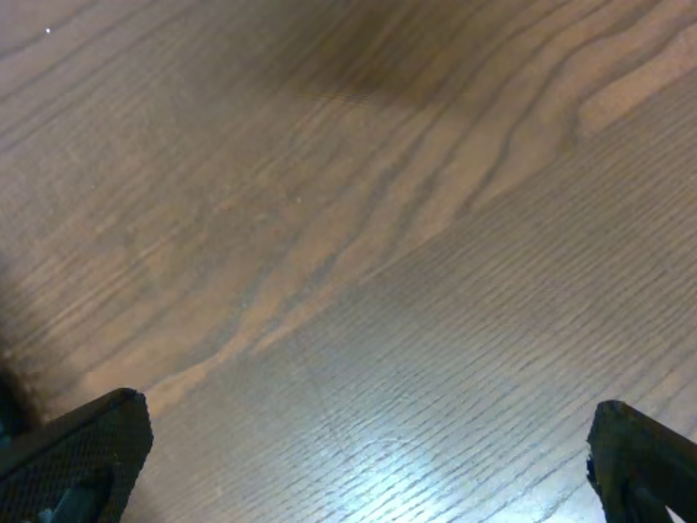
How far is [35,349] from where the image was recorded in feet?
0.977

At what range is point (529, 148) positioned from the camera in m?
0.256

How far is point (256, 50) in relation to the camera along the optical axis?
0.908 ft

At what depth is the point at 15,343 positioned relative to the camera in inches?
11.80

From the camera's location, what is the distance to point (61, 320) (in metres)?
0.295

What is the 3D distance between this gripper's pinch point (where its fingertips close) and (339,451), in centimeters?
19.2

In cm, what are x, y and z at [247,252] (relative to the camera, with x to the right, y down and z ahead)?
(-5.9, -0.6, 27.8)

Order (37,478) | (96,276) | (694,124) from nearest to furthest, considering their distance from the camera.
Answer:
(37,478), (694,124), (96,276)

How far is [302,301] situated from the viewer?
0.274 m

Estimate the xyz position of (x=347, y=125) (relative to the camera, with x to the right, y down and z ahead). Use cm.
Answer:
(0.0, -7.8, 27.0)

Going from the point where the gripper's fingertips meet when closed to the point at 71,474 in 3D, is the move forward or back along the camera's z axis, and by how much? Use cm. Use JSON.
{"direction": "back", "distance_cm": 2.0}

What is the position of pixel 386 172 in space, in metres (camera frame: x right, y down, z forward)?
(0.022, -0.051, 0.267)

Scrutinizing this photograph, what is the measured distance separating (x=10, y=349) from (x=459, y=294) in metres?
0.278

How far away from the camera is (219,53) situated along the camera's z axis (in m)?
0.280

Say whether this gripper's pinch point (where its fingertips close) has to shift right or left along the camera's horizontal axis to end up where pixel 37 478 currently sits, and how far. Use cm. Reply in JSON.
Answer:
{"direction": "left", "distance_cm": 4.8}

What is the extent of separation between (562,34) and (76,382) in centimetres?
35.1

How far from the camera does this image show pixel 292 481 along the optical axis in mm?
276

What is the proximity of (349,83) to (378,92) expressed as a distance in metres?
0.018

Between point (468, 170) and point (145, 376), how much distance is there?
0.226 meters

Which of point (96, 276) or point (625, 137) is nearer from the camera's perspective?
point (625, 137)

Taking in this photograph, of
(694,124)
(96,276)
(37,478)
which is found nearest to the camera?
(37,478)

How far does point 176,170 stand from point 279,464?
0.602ft

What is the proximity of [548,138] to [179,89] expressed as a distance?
216 mm

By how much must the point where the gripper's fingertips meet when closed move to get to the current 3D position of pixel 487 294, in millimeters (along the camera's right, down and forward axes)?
(74, -16, 165)

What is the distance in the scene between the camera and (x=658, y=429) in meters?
0.076

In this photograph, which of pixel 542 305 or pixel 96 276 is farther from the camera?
pixel 96 276

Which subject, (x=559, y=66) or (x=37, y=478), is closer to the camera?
(x=37, y=478)
